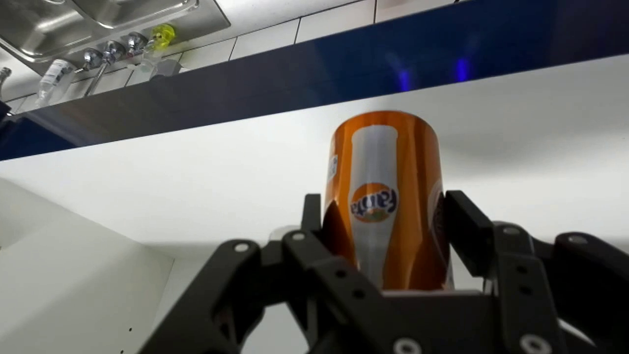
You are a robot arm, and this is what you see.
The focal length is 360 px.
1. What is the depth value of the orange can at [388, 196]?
13.4 centimetres.
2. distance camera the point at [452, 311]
9.1 centimetres.
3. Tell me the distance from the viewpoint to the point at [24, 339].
42.3 centimetres.
